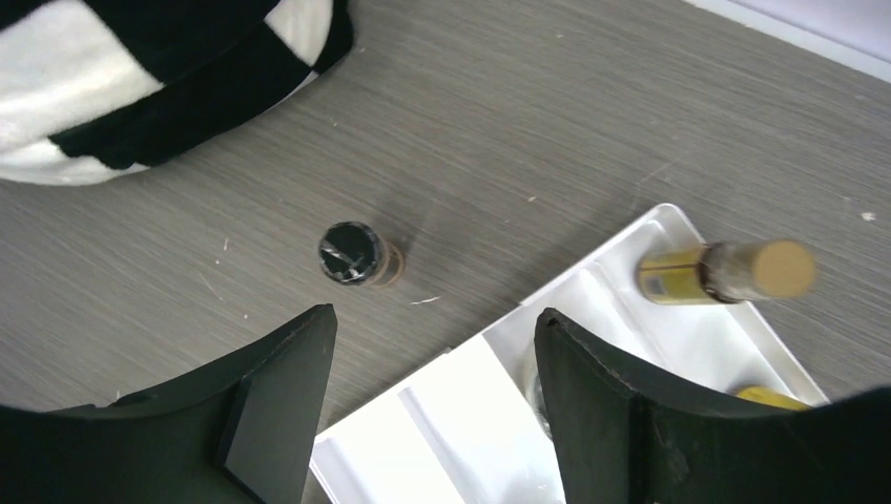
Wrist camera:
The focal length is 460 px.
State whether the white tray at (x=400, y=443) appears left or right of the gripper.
I'd say left.
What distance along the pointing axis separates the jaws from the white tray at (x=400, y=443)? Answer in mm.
Still 41 millimetres.
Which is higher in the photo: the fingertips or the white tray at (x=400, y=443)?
The fingertips are higher in the photo.
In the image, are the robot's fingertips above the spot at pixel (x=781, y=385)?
Yes.
